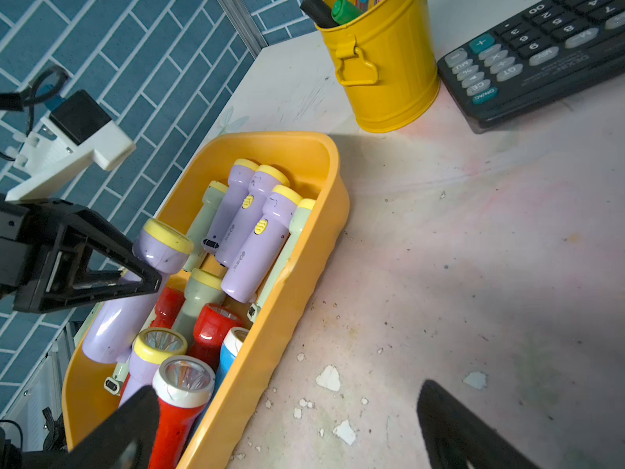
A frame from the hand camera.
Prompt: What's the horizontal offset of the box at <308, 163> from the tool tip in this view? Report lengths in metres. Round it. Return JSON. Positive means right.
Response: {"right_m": 0.03}

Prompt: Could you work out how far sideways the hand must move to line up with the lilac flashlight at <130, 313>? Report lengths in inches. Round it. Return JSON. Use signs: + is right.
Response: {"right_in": -5}

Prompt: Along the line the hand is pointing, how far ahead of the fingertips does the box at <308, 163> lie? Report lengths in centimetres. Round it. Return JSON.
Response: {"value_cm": 23}

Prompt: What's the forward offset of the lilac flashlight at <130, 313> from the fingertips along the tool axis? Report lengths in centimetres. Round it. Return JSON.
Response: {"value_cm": 12}

